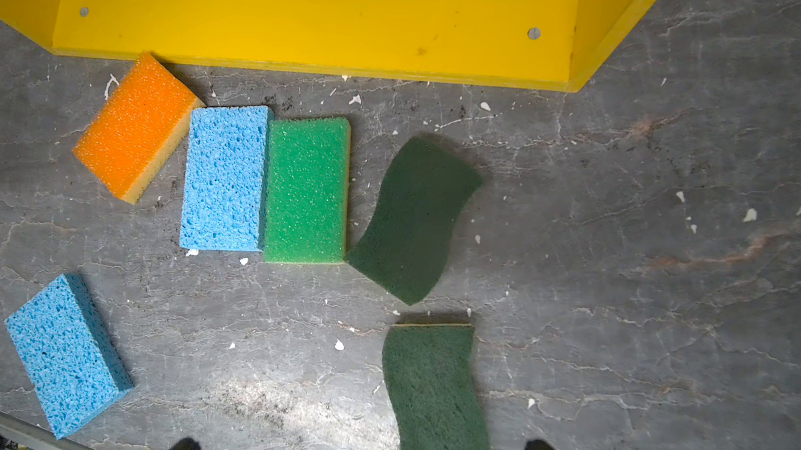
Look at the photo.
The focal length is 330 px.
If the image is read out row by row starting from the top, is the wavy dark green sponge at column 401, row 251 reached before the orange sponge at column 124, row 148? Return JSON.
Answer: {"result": "no"}
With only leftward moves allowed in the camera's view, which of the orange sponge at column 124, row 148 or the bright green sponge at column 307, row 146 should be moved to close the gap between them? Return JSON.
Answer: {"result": "the bright green sponge"}
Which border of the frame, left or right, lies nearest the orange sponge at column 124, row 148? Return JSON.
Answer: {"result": "left"}
